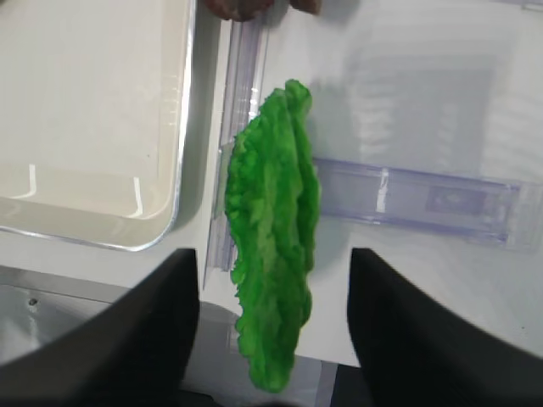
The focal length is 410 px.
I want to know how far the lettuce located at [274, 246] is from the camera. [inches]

It's 6.4 inches away.

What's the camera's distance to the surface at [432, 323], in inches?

3.1 inches.

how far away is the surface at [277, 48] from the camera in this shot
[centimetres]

It's about 22.8 centimetres away.

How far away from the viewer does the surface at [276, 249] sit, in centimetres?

Depth: 16.3 centimetres.

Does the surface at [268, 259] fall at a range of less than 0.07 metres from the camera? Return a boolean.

False

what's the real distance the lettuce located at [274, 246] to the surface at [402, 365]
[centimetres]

Best guess: 8.8 centimetres.

